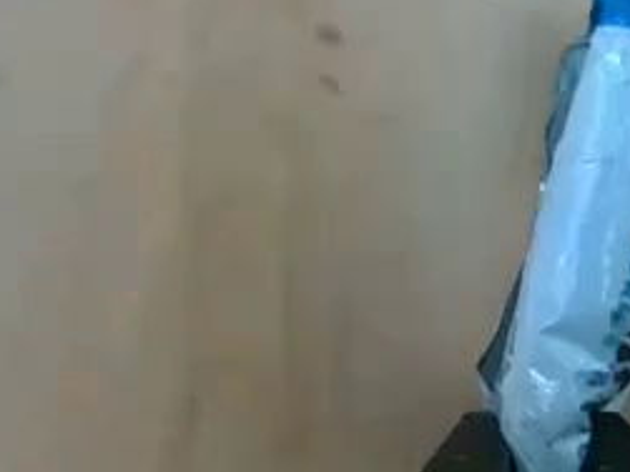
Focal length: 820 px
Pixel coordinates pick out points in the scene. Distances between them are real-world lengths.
Question: So how far is the point at x=415, y=16 from the point at x=382, y=106?
Answer: The point at x=415, y=16 and the point at x=382, y=106 sit about 11 mm from each other.

Question: What's the distance from my viewpoint to the point at x=345, y=81?
Answer: The distance between the lens and the point at x=345, y=81 is 97 mm.

Question: Can you tell how far the point at x=415, y=16 is from the camera?
Answer: From the viewpoint of this photo, the point at x=415, y=16 is 97 mm away.

Question: What is the distance between the point at x=279, y=455 and the point at x=129, y=357, measured point to point?
Answer: The distance separating the point at x=279, y=455 and the point at x=129, y=357 is roughly 21 mm.

Question: For this image, determine the depth of the point at x=420, y=455.
Answer: The point at x=420, y=455 appears at a camera distance of 101 mm.

Question: Compute the depth of the point at x=382, y=106 in camera coordinates.
Answer: The camera sees the point at x=382, y=106 at a depth of 98 mm.

